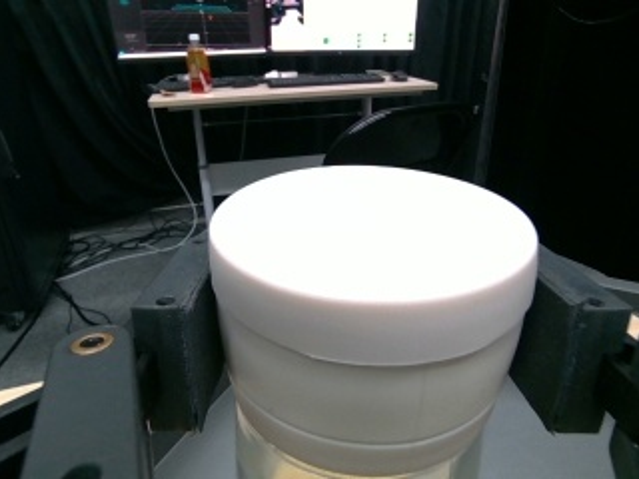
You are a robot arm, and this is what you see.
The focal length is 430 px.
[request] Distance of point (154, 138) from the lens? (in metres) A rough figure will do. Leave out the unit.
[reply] 1.9
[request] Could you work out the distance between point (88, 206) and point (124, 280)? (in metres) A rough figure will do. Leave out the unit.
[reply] 0.5
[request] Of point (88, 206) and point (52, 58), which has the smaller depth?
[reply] point (52, 58)
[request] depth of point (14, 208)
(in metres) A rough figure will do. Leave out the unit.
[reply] 1.4
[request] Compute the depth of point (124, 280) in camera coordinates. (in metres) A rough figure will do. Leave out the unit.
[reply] 1.7
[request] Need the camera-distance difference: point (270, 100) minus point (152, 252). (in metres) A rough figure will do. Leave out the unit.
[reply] -0.4
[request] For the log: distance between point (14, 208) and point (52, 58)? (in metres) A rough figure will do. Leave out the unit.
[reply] 0.7
